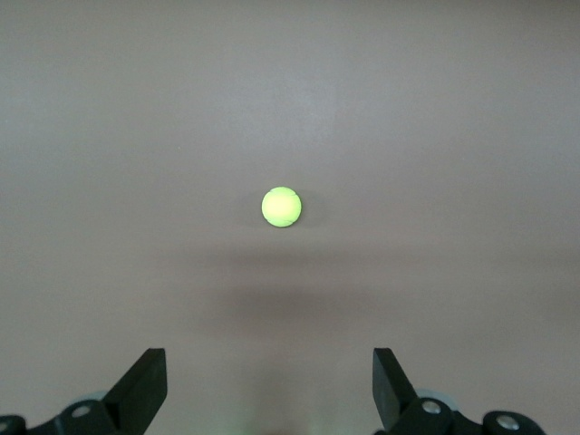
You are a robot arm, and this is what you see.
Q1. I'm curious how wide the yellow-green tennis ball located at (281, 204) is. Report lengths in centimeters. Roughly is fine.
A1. The yellow-green tennis ball located at (281, 204): about 6 centimeters.

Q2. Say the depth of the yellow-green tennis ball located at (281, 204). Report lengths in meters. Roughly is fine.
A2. That's 0.57 meters.

